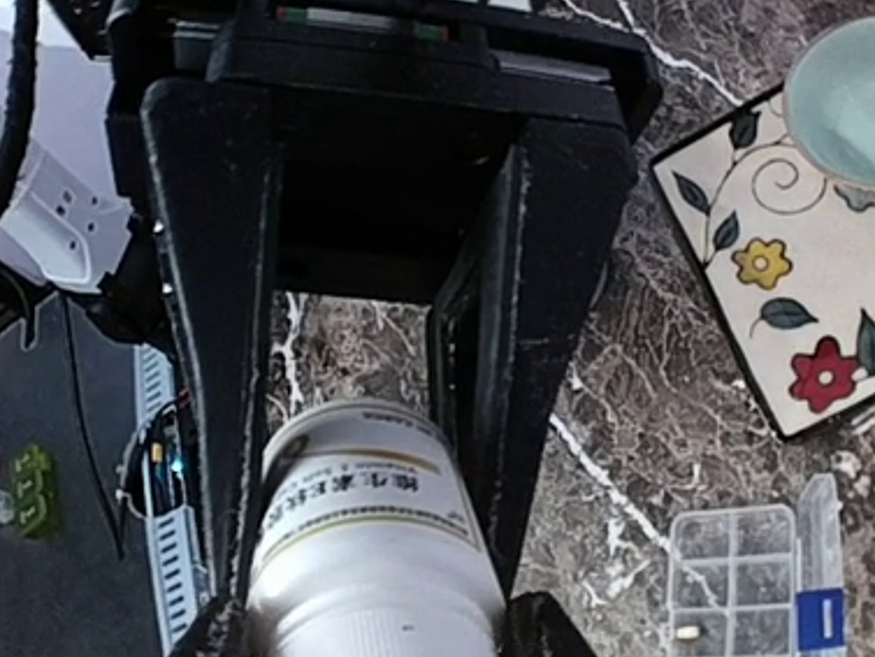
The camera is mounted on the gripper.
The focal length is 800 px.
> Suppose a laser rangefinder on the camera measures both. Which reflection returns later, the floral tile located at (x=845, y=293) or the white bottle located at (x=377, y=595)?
the floral tile
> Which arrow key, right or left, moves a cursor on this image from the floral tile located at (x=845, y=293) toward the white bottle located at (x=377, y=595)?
left
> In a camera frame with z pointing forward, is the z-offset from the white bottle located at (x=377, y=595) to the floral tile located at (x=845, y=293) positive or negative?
positive
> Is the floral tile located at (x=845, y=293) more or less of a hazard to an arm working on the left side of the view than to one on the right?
less
